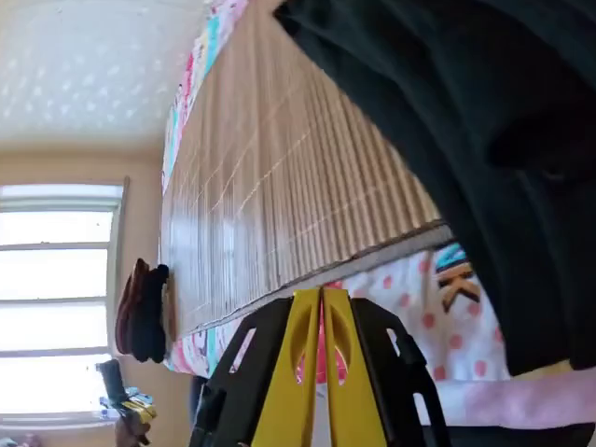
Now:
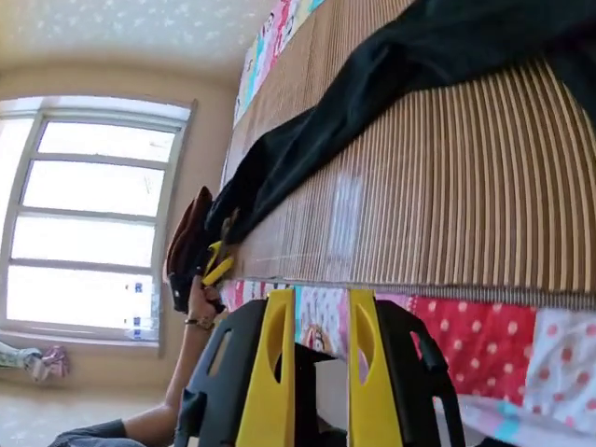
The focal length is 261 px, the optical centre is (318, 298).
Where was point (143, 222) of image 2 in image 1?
[94, 302]
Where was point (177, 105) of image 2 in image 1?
[111, 185]
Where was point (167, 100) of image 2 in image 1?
[101, 181]
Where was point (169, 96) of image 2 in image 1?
[102, 177]
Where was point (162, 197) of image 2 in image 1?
[108, 275]
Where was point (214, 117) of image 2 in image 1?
[144, 191]
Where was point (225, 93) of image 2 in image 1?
[151, 167]
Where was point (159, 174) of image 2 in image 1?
[103, 253]
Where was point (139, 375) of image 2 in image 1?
out of view
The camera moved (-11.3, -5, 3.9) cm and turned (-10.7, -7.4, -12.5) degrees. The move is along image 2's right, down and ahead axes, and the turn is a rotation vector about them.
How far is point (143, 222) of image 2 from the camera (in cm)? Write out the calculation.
In image 1: (94, 302)
Lens distortion: too large to triangulate
Depth: about 170.0 cm
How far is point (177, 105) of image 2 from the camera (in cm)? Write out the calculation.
In image 1: (111, 185)
Lens distortion: too large to triangulate
Depth: about 152.0 cm
